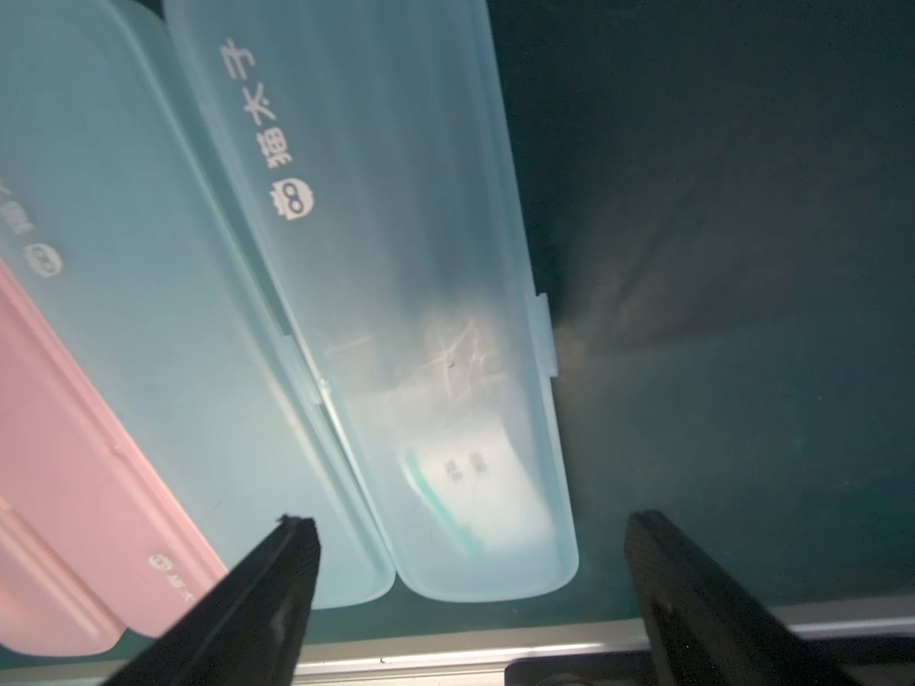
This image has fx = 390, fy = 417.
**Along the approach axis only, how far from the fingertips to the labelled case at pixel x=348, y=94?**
2.0 in.

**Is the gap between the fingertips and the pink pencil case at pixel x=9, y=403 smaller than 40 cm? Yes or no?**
Yes.

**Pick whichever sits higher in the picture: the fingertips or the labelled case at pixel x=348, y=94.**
The labelled case at pixel x=348, y=94.

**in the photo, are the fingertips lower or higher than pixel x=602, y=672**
Higher.

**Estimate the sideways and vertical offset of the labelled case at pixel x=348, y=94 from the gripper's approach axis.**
Left by 1.4 in, up by 3.7 in.

